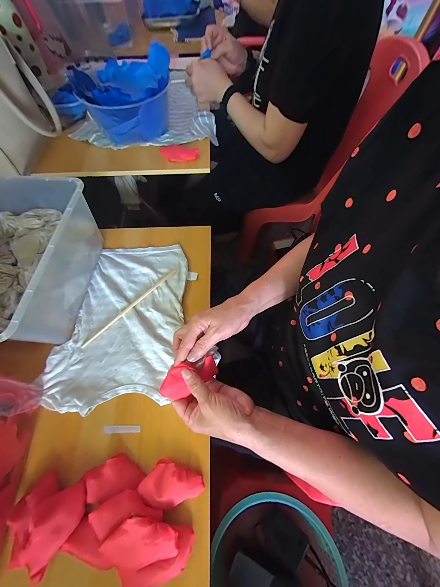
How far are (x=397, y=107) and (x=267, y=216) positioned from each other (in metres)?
0.624

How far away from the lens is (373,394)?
0.656 feet

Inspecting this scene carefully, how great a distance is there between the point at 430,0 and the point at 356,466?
267.1 cm

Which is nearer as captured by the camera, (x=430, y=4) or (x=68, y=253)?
(x=68, y=253)

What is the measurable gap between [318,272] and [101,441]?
0.421m

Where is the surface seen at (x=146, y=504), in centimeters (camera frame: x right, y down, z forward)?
(-10.1, 29.0, 30.8)

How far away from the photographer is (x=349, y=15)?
1.344 feet

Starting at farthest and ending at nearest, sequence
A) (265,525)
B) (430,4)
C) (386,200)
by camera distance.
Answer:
(430,4) > (265,525) > (386,200)

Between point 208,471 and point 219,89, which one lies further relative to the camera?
point 219,89

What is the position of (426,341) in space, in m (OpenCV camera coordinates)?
(0.154, 0.036, 0.168)

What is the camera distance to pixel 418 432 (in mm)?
173

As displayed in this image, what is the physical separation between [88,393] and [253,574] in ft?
1.511

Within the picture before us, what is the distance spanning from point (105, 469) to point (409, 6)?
2815mm

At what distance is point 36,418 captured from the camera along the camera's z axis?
367 millimetres

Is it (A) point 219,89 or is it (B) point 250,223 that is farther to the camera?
(B) point 250,223

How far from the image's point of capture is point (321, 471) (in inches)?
10.39

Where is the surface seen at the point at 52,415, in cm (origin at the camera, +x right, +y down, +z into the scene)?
(-27.9, 20.3, 37.4)

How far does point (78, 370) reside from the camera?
40.0cm

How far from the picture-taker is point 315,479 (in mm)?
263

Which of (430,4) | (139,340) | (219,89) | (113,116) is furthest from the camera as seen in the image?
(430,4)

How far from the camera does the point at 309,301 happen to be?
0.942 ft

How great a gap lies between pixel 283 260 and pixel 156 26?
1.339 metres

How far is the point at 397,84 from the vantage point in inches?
23.17
